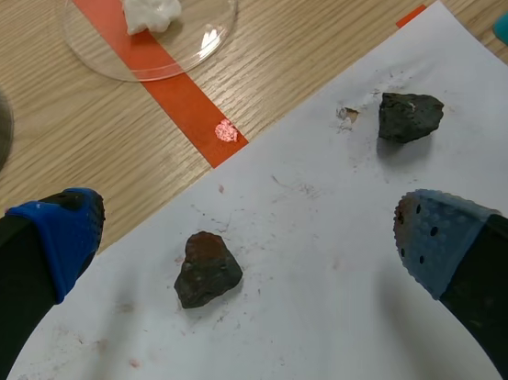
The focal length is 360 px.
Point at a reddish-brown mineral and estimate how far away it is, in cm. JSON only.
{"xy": [207, 270], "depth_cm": 12.7}
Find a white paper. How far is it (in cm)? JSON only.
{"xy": [333, 337], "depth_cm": 13.5}
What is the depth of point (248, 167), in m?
0.157
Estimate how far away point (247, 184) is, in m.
0.155
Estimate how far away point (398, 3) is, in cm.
17.8
